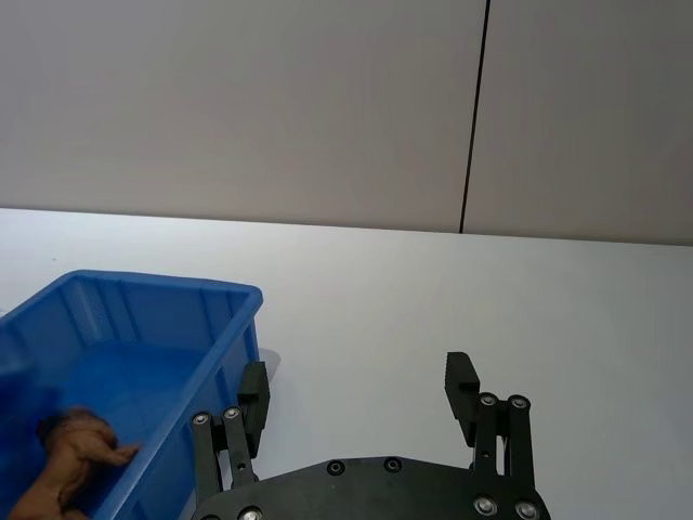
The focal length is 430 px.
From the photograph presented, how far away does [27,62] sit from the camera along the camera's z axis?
532mm

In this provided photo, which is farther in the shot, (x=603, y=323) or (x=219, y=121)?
(x=219, y=121)

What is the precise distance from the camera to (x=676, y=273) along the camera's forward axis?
0.466 meters

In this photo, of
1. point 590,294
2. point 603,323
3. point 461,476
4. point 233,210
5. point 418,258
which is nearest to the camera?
point 461,476

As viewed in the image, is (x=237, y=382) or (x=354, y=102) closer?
(x=237, y=382)

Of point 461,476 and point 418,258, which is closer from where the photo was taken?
point 461,476

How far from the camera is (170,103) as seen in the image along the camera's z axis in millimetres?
537

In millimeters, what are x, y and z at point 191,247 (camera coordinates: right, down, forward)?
(-195, -16, 539)

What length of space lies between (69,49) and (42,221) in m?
0.241

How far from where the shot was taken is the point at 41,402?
31.9cm

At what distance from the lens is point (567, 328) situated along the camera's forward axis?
399 millimetres

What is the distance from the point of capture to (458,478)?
0.358ft

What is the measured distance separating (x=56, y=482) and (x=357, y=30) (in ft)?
1.562

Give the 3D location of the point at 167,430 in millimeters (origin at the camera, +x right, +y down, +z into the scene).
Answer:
(-93, 89, 222)

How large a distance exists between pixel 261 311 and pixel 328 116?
0.829 ft

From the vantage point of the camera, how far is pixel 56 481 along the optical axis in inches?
9.24

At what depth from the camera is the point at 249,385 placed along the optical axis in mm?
158

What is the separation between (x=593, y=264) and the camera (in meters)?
0.485

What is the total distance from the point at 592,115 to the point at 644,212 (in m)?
0.146

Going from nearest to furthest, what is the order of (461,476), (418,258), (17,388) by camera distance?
1. (461,476)
2. (17,388)
3. (418,258)

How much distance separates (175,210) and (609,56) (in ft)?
1.871

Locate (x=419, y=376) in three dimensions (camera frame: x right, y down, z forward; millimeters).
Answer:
(61, 96, 352)

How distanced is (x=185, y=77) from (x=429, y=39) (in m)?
0.292
